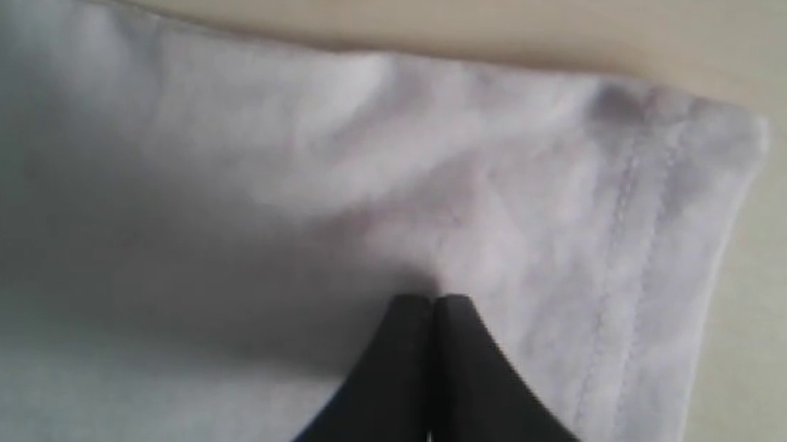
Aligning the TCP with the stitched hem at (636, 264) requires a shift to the right.
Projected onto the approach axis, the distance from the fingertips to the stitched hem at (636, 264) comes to 0.01 metres.
